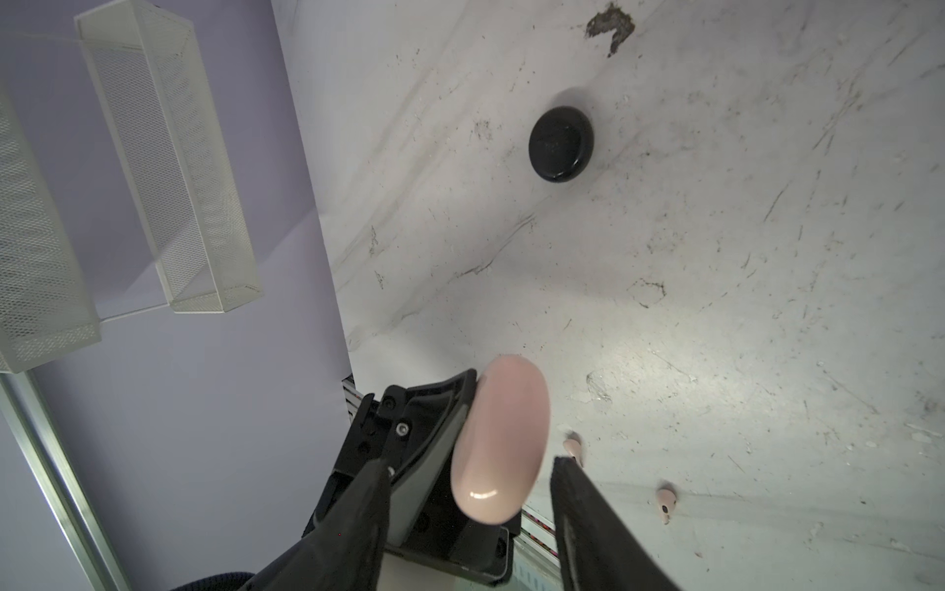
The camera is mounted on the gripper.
(1) Work out how far the round black case @ (561, 143) is from the small dark scrap @ (611, 25).
Solution: 72 mm
(2) Width across the round black case @ (561, 143), please.
Solution: 48 mm
